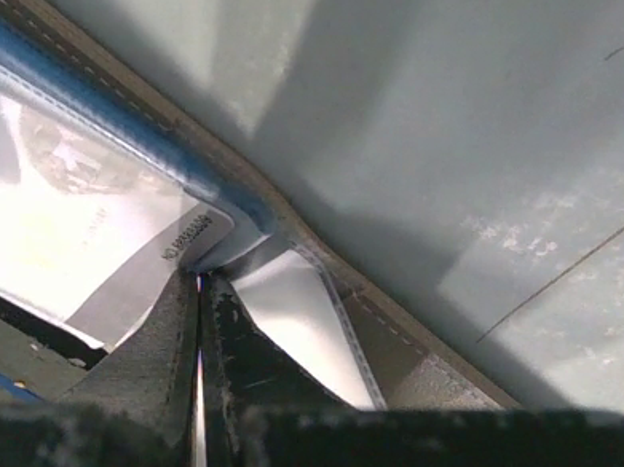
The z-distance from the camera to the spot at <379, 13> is 8.9 centimetres.
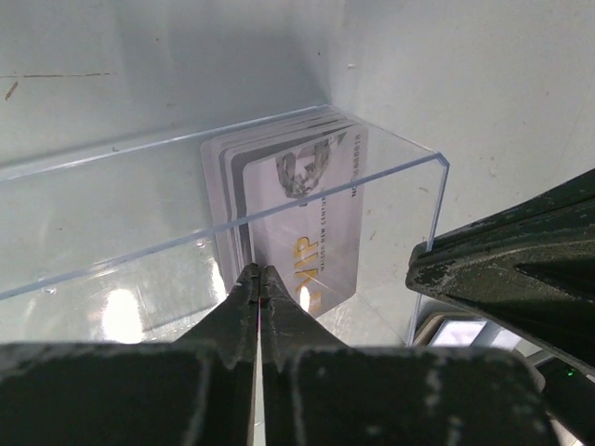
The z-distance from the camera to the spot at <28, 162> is 12.2 centimetres.
